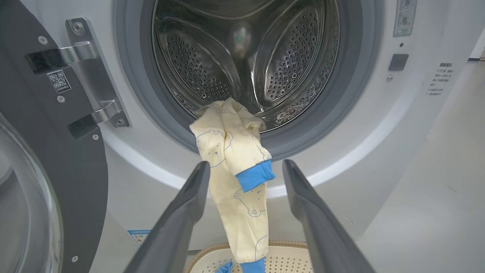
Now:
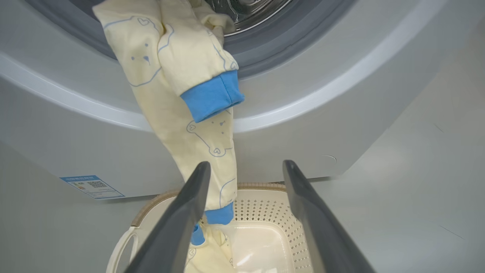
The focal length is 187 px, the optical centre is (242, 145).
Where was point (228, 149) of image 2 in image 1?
[262, 211]
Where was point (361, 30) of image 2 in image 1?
[351, 132]
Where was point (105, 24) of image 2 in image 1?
[197, 136]
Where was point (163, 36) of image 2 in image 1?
[226, 139]
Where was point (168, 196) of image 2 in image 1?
[212, 249]
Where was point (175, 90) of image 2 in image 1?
[232, 172]
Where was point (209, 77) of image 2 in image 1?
[254, 164]
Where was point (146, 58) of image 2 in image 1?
[216, 153]
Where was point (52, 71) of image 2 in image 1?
[156, 158]
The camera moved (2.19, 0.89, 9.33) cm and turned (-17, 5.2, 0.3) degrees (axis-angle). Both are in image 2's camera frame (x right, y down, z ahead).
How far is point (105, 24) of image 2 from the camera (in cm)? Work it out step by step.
In image 1: (197, 136)
Lens distortion: too large to triangulate
Estimated depth ≈ 14.0 cm
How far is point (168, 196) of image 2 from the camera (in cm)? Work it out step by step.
In image 1: (212, 249)
Lens distortion: small
With the camera's turn undone = (212, 249) rotated by (17, -5.2, -0.3) degrees = (199, 186)
Shift in x = 199 − 168 = 31 px
Pixels from centre = 199 − 242 = -43 px
Depth = (focal length × move right − pixels from centre × move ahead) / shift = (187 × 2.19 − (-43) × 9.33) / 31 = (409.53 − (-401.19)) / 31 = 810.72 / 31 = 26.2 cm
